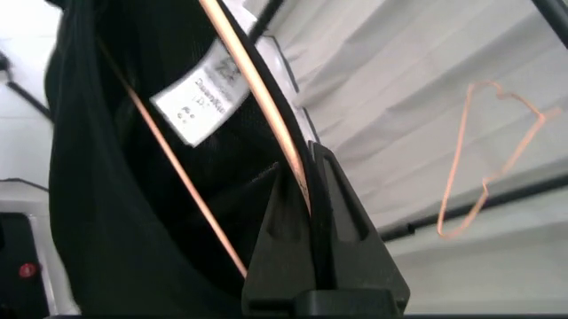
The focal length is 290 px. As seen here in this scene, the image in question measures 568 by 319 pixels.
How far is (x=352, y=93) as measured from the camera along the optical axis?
1462 millimetres

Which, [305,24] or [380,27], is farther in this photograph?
[305,24]

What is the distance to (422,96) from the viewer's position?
1164 mm

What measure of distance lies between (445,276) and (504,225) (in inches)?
13.44

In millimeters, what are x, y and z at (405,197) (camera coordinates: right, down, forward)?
(556, 165, 1290)

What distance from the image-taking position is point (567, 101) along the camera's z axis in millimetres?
824

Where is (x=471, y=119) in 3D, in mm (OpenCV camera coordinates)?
(673, -146, 1009)

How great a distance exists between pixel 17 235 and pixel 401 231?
0.85 m

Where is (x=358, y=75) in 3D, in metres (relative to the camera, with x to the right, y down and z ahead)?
(0.378, -0.418, 1.418)

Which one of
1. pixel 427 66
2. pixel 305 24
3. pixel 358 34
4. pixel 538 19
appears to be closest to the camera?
pixel 538 19

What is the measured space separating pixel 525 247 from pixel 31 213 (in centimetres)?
143.9

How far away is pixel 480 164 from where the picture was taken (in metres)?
1.02

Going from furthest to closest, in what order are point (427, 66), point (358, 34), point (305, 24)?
1. point (305, 24)
2. point (358, 34)
3. point (427, 66)

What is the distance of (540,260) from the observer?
0.92 meters

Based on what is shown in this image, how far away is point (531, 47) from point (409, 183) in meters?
0.63

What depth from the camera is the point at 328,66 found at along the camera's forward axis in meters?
1.51

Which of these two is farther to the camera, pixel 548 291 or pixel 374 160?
pixel 374 160

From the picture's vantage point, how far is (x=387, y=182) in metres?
1.36

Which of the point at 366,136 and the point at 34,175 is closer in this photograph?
the point at 34,175

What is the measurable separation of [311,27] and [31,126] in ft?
4.50

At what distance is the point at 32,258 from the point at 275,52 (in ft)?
5.19

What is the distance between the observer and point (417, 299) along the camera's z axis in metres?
1.28

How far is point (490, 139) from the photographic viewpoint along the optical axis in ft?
3.25
